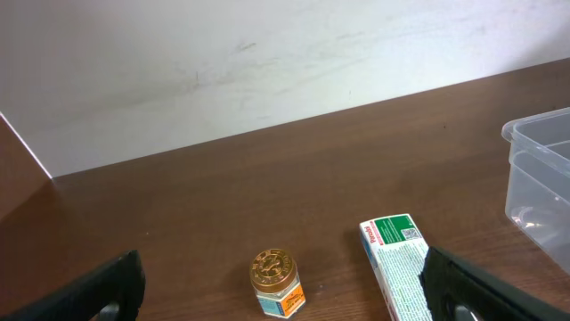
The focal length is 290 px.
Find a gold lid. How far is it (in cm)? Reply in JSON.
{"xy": [273, 267], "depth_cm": 24.1}
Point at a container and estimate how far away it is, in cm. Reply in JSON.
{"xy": [537, 134], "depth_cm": 25.8}
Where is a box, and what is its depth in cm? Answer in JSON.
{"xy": [394, 244], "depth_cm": 26.3}
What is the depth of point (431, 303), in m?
0.090
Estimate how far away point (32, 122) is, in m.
0.609
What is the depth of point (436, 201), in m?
0.336
